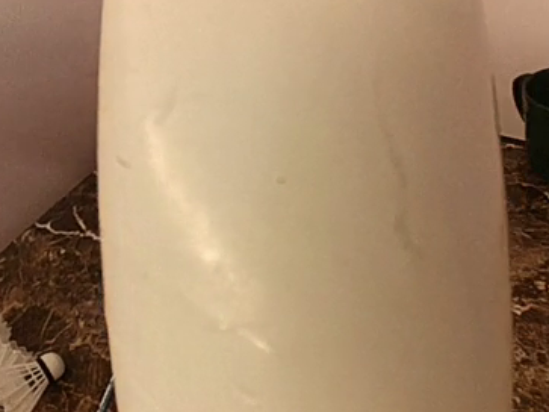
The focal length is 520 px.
Measured from the camera, is the spot at (0, 49) farther than the spot at (223, 273)? Reply YES or NO.
Answer:
YES
Depth estimate for the spot at (82, 126), please.
Answer:
Approximately 0.792 m
From the spot at (82, 126), how far is the spot at (223, 273)?
Answer:
Approximately 0.809 m
Can you tell if the spot at (38, 99) is closer to the camera than the spot at (440, 140)? Reply YES or NO.
Answer:
NO
How far is the spot at (46, 184) from where the picture was taken?
Answer:
Approximately 0.765 m
How far back from the lens is the spot at (357, 21)?
Answer:
Approximately 0.057 m
